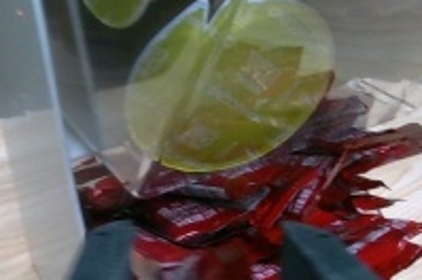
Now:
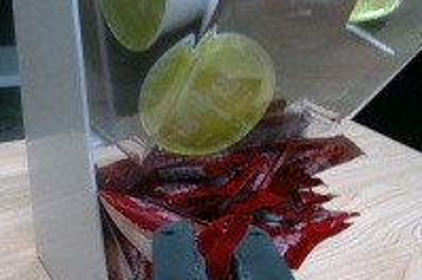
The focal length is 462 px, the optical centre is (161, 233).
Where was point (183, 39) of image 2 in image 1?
[190, 7]
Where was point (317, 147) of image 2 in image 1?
[383, 144]
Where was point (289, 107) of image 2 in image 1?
[346, 92]
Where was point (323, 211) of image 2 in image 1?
[383, 221]
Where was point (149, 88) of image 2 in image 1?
[139, 85]
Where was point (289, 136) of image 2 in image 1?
[345, 132]
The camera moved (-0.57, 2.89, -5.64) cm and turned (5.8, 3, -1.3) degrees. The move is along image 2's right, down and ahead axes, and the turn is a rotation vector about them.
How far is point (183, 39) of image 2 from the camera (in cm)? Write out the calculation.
In image 1: (190, 7)
Lens distortion: small
Without the rotation = (190, 7) rotated by (-5.8, -3, 1.3) degrees = (169, 63)
Disparity in y = 63 − 39 = 24 px
Pixels from centre = 63 − 233 = -170 px
Depth = (focal length × move down − pixels from centre × move ahead) / disparity = (462 × 2.89 − (-170) × (-5.64)) / 24 = (1335.18 − 958.8) / 24 = 376.38 / 24 = 15.7 cm
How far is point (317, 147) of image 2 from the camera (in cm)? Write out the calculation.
In image 1: (383, 144)
Lens distortion: small
Without the rotation = (383, 144) rotated by (-5.8, -3, 1.3) degrees = (353, 198)
Disparity in y = 198 − 147 = 51 px
Pixels from centre = 198 − 233 = -35 px
Depth = (focal length × move down − pixels from centre × move ahead) / disparity = (462 × 2.89 − (-35) × (-5.64)) / 51 = (1335.18 − 197.4) / 51 = 1137.78 / 51 = 22.3 cm
